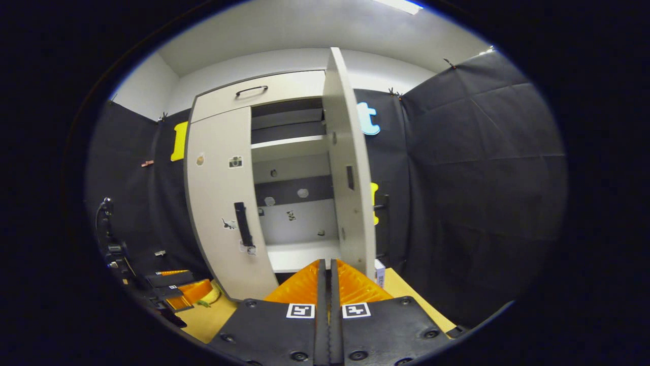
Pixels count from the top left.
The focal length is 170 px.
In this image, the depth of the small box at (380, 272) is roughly four hundred ninety-seven millimetres.
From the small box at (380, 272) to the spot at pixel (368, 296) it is five hundred thirty-one millimetres.
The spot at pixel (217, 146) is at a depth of three hundred eighty-one millimetres.
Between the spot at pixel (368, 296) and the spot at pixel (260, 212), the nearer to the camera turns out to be the spot at pixel (368, 296).
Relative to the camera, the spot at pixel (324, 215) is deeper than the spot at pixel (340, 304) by five hundred seventy-seven millimetres.
